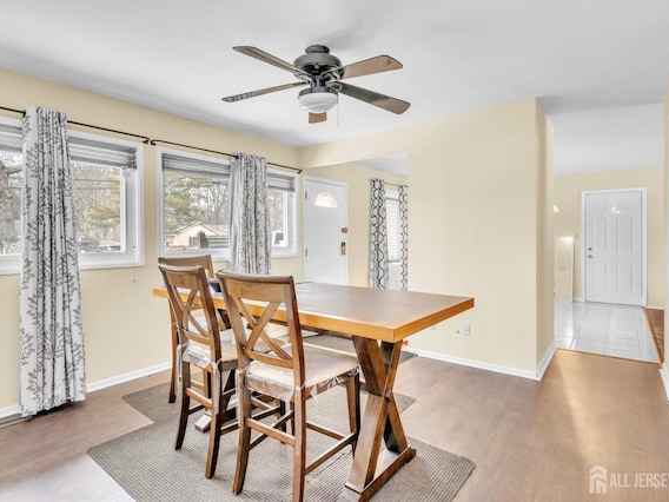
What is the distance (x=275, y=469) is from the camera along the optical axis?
202 centimetres

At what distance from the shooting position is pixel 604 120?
12.6 feet

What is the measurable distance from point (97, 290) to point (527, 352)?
11.6 feet

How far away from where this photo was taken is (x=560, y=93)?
310 centimetres

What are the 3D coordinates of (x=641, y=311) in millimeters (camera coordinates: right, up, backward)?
(4690, -925, -5974)

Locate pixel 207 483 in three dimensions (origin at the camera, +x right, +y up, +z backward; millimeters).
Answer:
(-612, -1126, -1907)

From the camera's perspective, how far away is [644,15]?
6.67 ft

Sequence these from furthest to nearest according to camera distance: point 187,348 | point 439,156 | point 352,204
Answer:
point 352,204 > point 439,156 > point 187,348

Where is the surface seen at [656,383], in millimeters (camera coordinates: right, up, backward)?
(2543, -1045, -3085)

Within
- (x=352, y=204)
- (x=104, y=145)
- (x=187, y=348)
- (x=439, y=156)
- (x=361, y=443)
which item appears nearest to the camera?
(x=361, y=443)

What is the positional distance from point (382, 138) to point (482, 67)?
163 cm

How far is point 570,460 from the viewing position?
2.07 metres

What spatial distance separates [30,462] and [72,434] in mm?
289

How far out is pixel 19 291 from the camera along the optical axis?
2686mm

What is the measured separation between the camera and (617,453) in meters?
2.13

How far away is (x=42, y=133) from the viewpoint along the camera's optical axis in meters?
2.68

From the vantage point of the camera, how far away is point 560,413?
103 inches

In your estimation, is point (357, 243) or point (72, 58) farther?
point (357, 243)

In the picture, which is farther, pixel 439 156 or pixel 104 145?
pixel 439 156

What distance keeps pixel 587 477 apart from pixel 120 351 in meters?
3.27

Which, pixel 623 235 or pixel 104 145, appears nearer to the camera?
pixel 104 145

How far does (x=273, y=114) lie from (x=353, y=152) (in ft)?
3.68

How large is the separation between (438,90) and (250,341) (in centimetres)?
239
